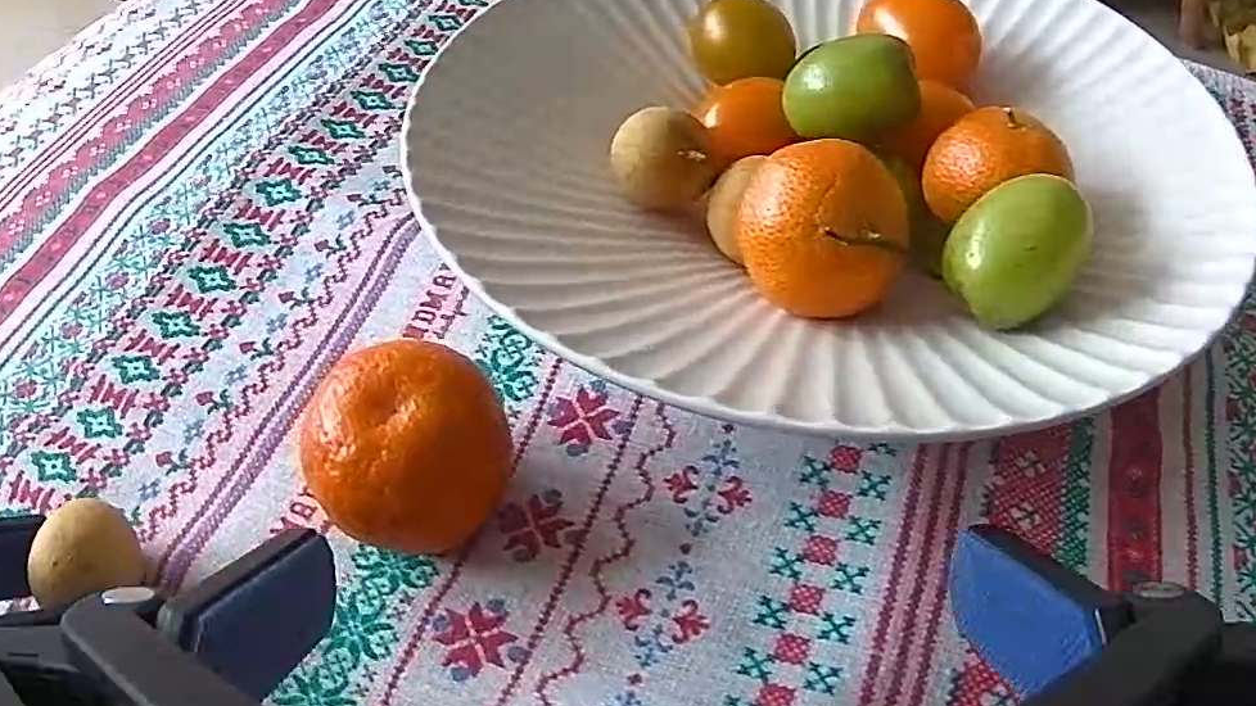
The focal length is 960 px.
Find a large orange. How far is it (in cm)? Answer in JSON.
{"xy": [403, 428], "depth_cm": 16.7}
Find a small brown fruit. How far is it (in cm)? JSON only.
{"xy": [82, 550], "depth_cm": 16.1}
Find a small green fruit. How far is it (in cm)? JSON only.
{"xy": [1017, 248], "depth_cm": 17.9}
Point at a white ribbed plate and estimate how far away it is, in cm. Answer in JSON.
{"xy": [518, 109], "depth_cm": 24.4}
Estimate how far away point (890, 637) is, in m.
0.167
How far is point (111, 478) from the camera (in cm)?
19.6
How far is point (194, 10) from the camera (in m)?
0.369
